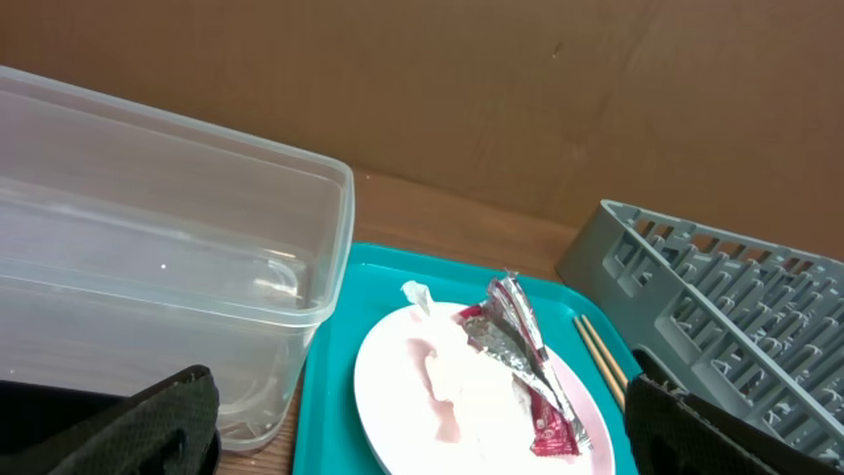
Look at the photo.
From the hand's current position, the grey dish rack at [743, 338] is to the right.
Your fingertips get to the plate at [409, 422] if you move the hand 0.8 cm left, 15.4 cm down and 12.3 cm forward.
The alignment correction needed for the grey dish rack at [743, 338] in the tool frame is 24.7 cm right and 14.1 cm down.
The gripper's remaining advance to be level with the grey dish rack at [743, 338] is 19.0 cm.
